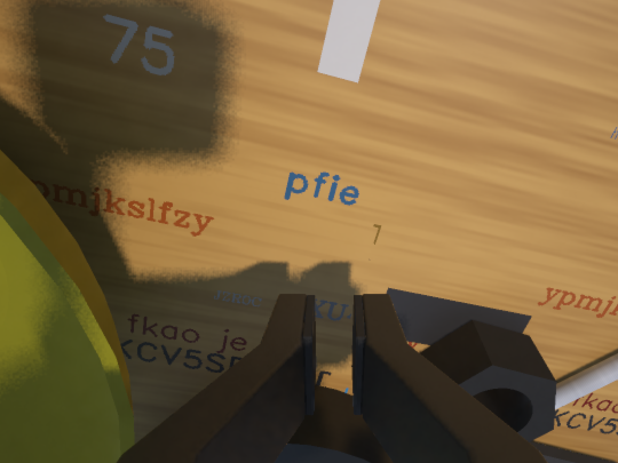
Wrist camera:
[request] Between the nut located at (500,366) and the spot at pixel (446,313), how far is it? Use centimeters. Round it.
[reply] Approx. 2 cm
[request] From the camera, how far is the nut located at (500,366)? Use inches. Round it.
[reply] Approx. 5 in
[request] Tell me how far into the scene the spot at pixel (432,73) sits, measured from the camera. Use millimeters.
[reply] Approx. 108 mm
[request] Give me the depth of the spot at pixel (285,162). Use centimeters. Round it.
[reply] Approx. 12 cm
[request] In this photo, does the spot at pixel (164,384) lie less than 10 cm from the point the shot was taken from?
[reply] No
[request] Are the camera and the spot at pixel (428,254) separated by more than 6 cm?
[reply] Yes
